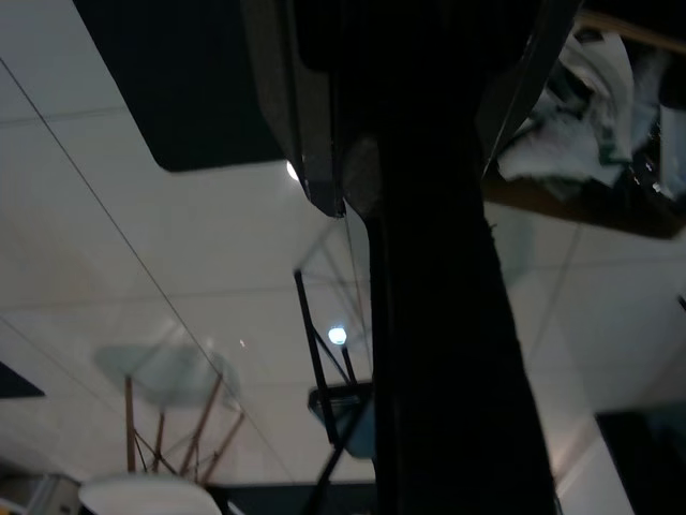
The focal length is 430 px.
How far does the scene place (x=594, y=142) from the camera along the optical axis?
2.280 ft

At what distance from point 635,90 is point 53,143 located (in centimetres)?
111.5

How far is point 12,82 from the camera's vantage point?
2.735ft

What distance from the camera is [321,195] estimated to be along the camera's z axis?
8.1cm

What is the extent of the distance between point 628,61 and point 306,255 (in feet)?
2.634

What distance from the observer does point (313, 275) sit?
121.6 cm

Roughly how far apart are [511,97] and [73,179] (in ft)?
3.763

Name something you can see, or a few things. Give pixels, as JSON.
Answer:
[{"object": "dark handle", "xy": [440, 323]}]

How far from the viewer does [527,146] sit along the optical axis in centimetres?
70.3

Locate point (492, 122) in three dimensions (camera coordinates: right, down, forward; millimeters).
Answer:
(25, -23, 70)

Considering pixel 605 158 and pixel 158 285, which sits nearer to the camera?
pixel 605 158

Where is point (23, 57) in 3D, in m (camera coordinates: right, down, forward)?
(-0.610, -0.390, 0.800)

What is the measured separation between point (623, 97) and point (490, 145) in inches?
28.54

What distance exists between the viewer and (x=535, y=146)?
702 mm

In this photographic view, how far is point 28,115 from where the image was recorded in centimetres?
88.0

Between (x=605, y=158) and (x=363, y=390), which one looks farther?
(x=363, y=390)

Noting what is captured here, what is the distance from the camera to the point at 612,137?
68.7 centimetres
